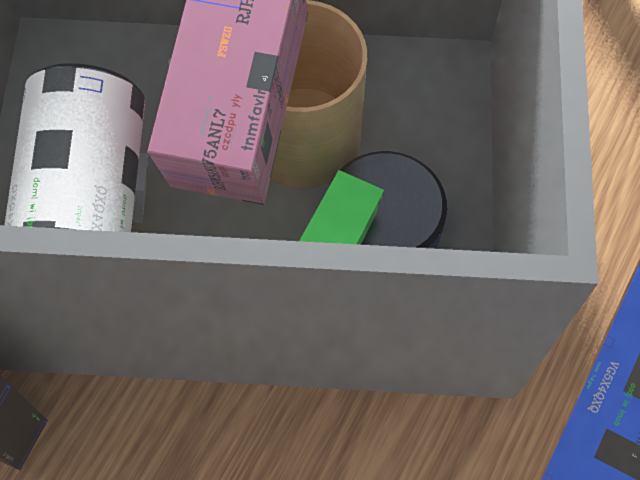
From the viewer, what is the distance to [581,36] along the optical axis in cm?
53.8

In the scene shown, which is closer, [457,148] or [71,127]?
[71,127]

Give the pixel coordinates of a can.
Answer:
(77, 150)

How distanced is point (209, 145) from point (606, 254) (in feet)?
1.05

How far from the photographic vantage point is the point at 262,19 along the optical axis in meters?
0.58

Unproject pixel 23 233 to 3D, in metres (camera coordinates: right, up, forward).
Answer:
(-0.144, 0.003, 0.492)

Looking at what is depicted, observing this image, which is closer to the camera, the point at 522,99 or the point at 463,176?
the point at 522,99

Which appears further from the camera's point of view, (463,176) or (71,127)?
(463,176)

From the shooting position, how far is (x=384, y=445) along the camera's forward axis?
0.67m

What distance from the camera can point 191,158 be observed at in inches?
22.10

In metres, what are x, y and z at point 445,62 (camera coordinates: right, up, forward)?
(0.098, 0.138, 0.787)

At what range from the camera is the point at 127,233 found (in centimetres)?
49.2

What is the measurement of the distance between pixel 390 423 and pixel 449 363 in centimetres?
8.3

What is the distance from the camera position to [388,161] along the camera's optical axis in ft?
2.34

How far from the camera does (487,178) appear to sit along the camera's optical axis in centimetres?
74.7

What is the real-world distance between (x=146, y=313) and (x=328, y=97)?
0.905ft

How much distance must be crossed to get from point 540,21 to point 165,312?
0.28 metres

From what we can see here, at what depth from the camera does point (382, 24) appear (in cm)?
78.4
